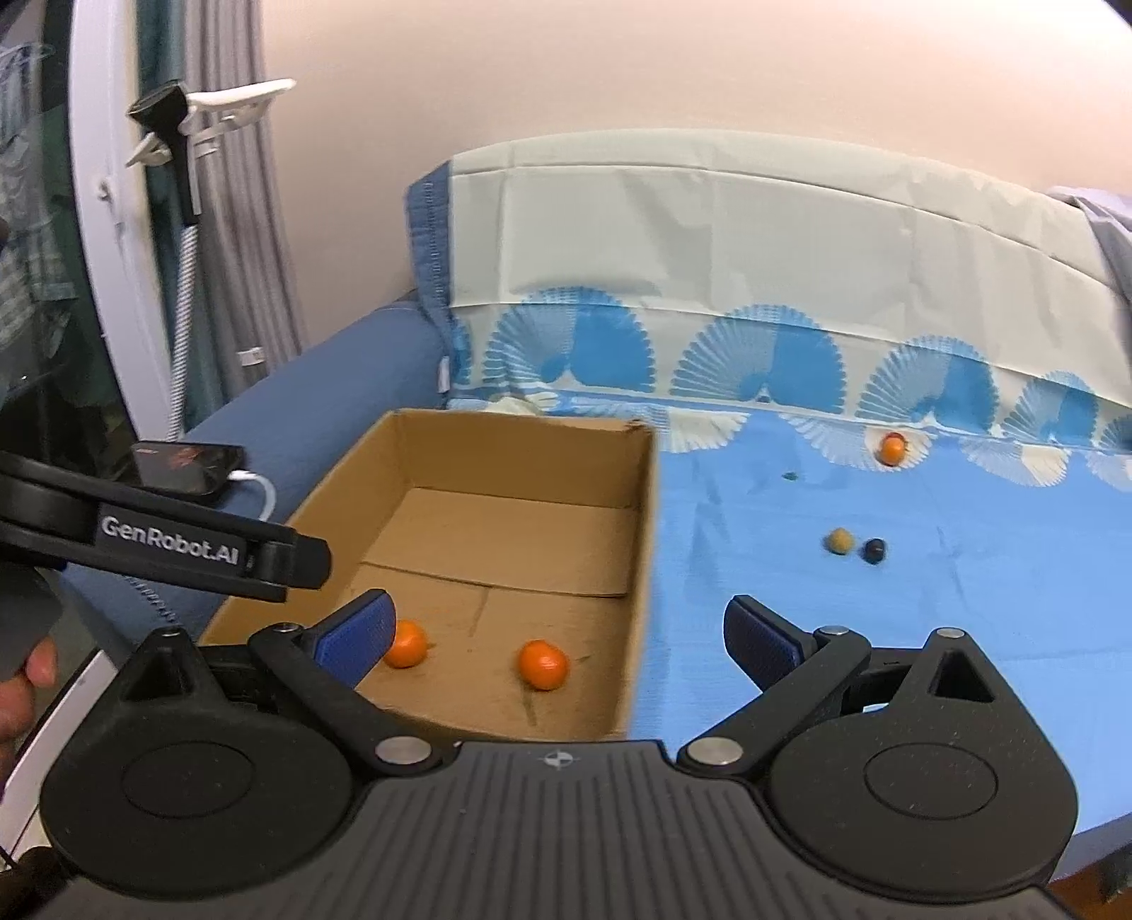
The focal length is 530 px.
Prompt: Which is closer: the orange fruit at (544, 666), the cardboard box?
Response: Looks like the orange fruit.

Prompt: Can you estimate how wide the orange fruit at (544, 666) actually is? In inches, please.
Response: roughly 1.5 inches

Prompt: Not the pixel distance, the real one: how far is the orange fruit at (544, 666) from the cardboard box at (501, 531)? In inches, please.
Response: Estimated: 7.9 inches.

